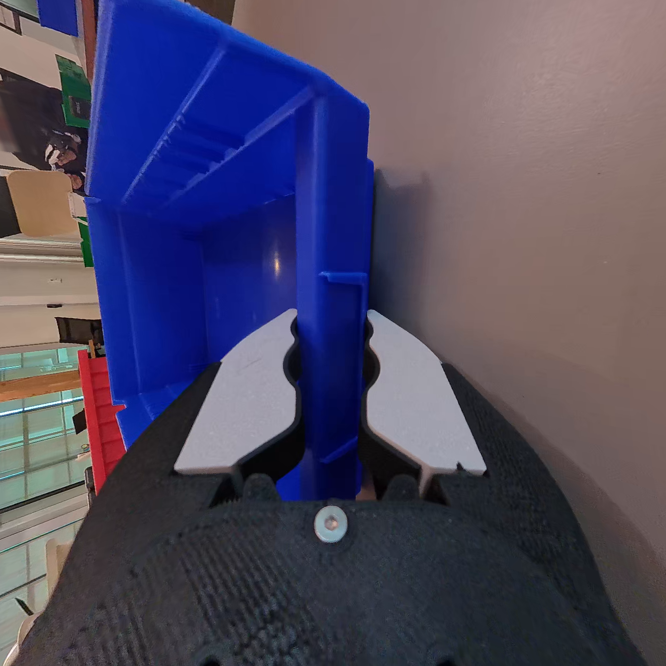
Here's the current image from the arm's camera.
Along the camera's viewing axis, the point at (520, 227) is 9.9 cm out.
The estimated depth of the point at (421, 129) from the camera is 12.1 cm.
A string stretched from the point at (40, 495) to the point at (440, 293) would measure 684.2 cm.
The point at (440, 293) is at a depth of 12.3 cm.
